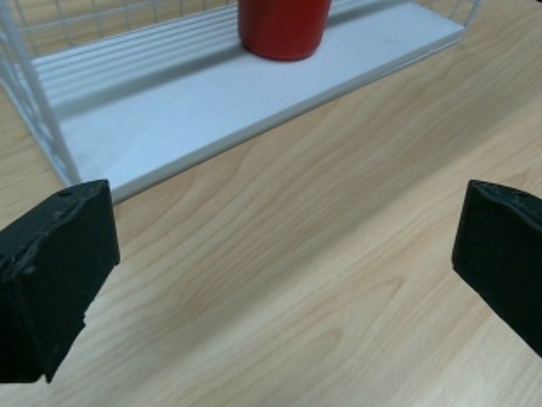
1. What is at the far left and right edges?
Black gripper fingers
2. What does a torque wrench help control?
How tightly a bolt is turned
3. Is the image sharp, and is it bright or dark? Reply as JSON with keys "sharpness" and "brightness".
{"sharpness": "slightly soft", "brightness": "bright"}
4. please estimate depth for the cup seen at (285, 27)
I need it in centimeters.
The camera depth at the cup seen at (285, 27) is 27.7 centimeters.
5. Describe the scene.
Two black gripper fingers reach in from either side above a light wood-grain surface. Behind them is a white wire-sided rack with a flat base, holding a red rounded object whose top is cut off by the frame.
